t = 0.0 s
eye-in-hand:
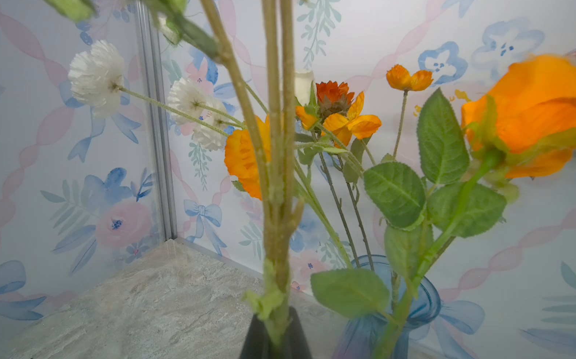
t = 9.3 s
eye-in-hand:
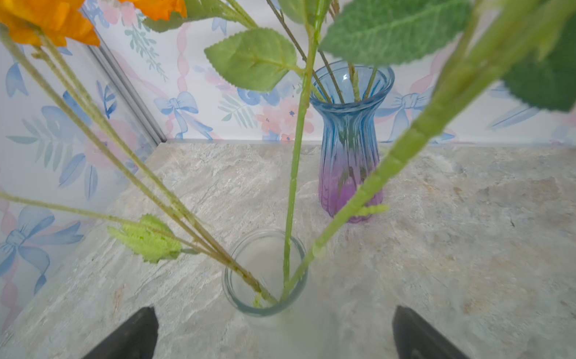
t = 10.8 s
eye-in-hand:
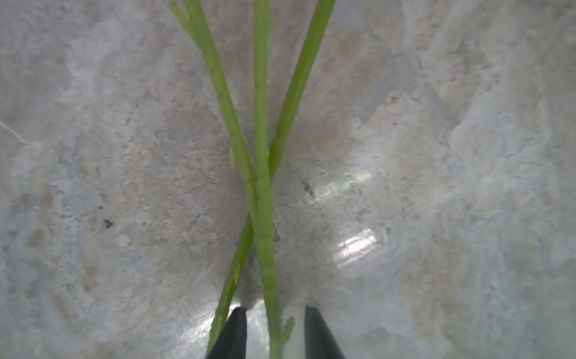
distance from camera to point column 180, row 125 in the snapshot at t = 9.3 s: 70.0 cm
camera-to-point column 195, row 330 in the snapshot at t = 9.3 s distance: 35.6 cm
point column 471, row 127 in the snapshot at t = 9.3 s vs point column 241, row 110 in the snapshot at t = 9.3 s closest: point column 471, row 127 in the snapshot at t = 9.3 s
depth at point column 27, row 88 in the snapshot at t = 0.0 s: 40.8 cm
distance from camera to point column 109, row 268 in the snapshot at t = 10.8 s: 9.6 cm
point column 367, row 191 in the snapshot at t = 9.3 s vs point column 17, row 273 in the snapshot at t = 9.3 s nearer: point column 367, row 191 in the snapshot at t = 9.3 s
